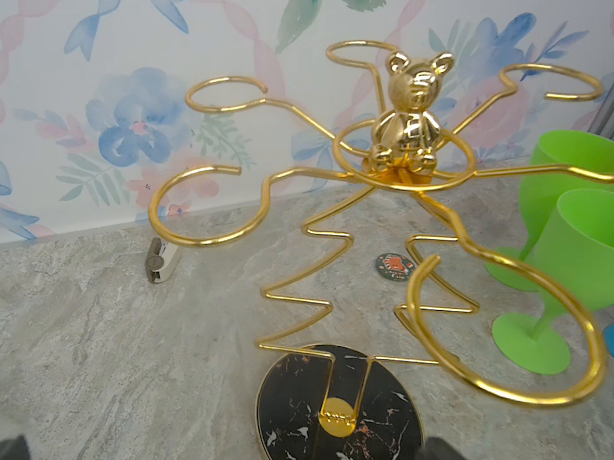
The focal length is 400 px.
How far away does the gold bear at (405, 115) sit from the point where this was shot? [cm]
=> Approximately 20.4 cm
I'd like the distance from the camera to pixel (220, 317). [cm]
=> Approximately 48.8 cm
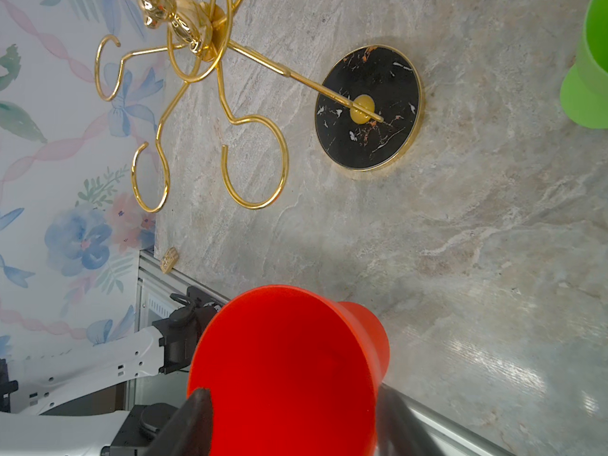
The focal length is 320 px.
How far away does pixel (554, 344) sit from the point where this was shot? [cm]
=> Approximately 35.7 cm
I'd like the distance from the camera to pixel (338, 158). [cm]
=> Approximately 45.9 cm
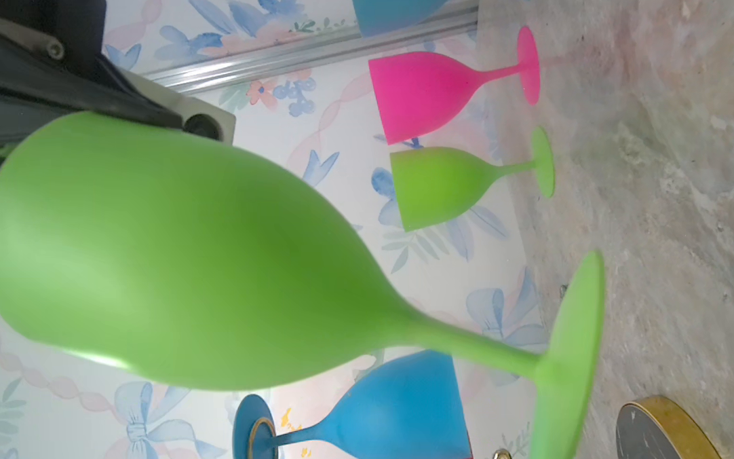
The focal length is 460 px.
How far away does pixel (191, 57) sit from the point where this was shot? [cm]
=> Approximately 84.5 cm
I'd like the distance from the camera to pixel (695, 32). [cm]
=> Approximately 19.6 cm
